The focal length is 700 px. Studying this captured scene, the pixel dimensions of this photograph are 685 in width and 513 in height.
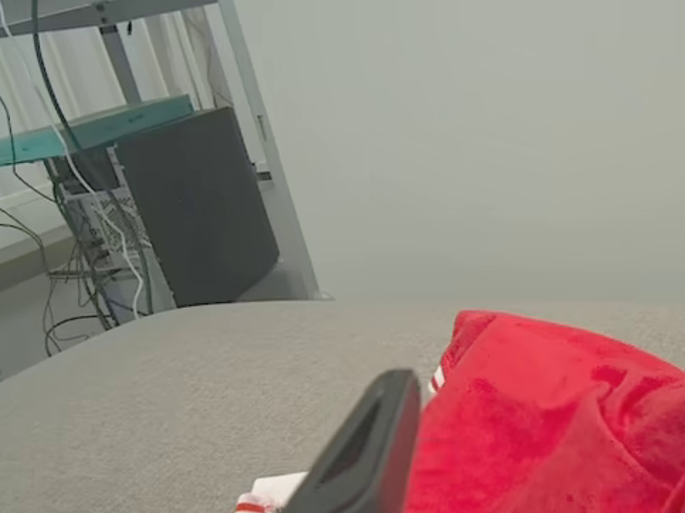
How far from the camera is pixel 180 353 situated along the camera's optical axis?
621 mm

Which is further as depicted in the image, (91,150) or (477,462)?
(91,150)

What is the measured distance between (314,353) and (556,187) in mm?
417

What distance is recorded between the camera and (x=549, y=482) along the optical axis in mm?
212

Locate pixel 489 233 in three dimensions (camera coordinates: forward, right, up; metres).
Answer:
(0.896, 0.185, 0.031)

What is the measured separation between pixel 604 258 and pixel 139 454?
566 millimetres

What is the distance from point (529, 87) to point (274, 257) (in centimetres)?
151.6

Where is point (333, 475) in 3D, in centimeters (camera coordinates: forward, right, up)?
(8.7, -0.1, -2.7)

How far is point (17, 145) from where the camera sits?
161.7 cm

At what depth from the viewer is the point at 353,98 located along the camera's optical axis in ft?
3.09

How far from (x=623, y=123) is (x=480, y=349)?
1.683 ft

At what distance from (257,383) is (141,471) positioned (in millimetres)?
98

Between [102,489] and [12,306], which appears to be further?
[12,306]

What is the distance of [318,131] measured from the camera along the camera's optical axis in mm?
996

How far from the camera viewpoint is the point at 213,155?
2034 mm

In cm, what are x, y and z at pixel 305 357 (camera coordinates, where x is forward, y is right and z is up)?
(53.2, -2.5, -7.4)

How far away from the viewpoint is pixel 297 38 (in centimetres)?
95.7

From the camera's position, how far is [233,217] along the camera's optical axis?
2086 millimetres

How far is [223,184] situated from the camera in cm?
205.2

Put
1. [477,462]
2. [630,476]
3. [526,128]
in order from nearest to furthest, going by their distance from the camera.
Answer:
[630,476], [477,462], [526,128]

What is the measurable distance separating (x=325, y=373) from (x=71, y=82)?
2.87m

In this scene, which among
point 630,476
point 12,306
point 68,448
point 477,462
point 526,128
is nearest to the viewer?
point 630,476
